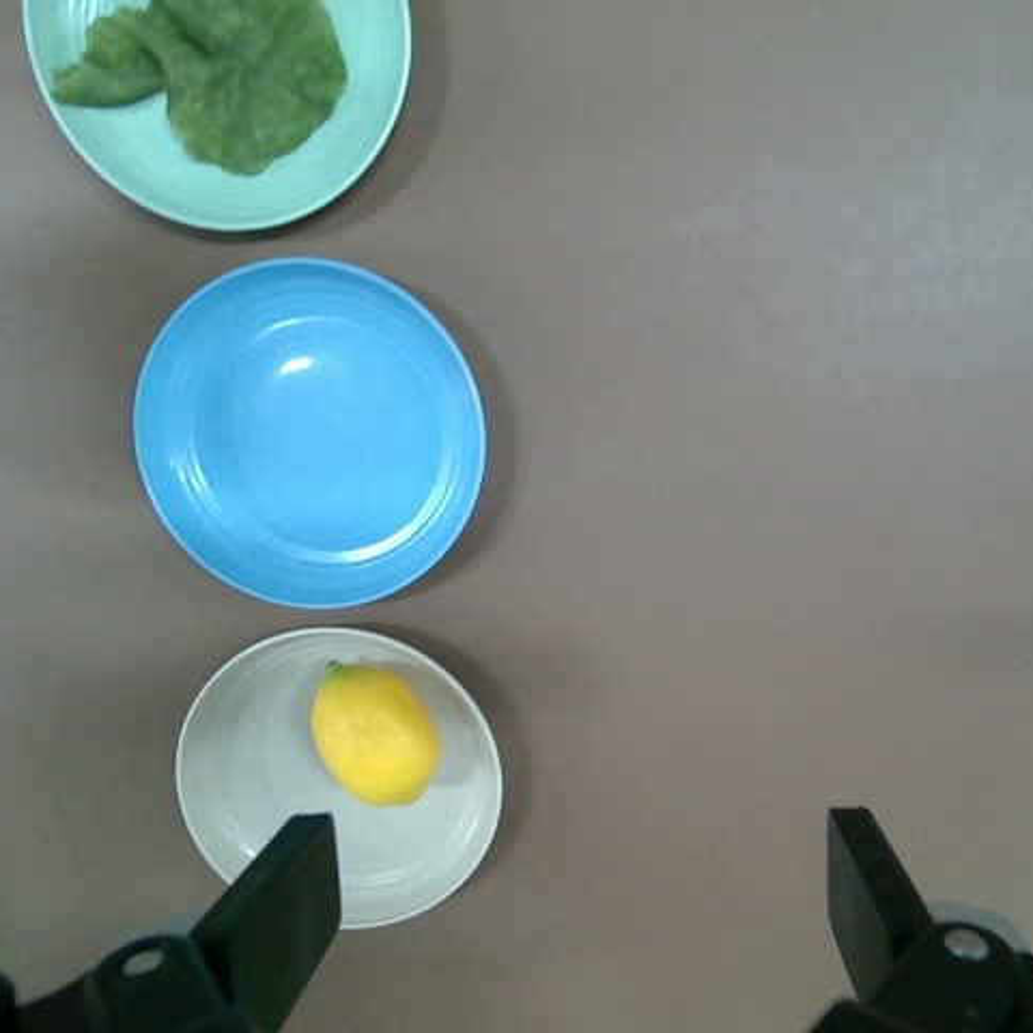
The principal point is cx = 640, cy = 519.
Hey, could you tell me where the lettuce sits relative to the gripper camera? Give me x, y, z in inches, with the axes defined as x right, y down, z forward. (-8.9, -9.5, 17.3)
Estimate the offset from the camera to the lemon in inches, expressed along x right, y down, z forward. (-5.7, 4.7, 18.2)
